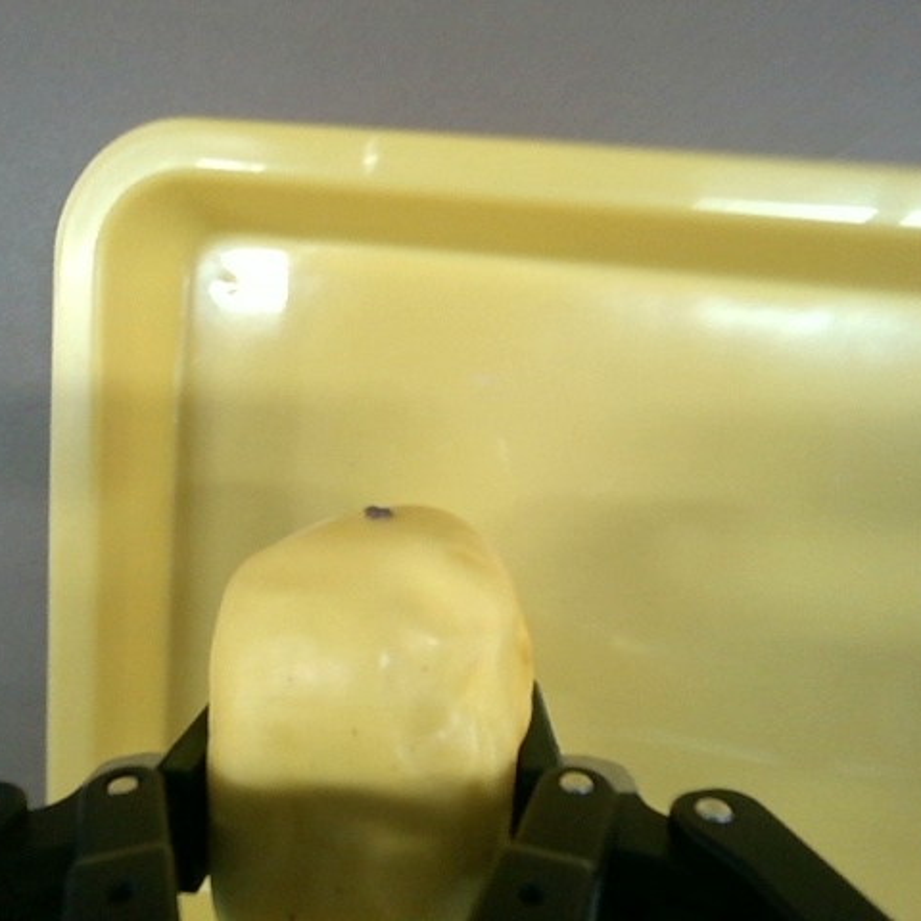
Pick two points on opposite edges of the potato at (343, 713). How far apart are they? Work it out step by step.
Physical size ~ 5.5 cm
Edge pixels: (210, 713), (528, 713)
Size in the image = 528 - 210 = 318 px
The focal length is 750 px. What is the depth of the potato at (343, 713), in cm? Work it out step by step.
Depth = focal length * physical size / size in the image = 750 * 5.5 / 318 = 13.0 cm
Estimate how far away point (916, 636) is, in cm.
22.4
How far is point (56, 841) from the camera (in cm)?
10.8
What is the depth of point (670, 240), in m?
0.204
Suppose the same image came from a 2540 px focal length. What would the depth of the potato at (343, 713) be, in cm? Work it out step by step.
Depth = focal length * physical size / size in the image = 2540 * 5.5 / 318 = 43.9 cm
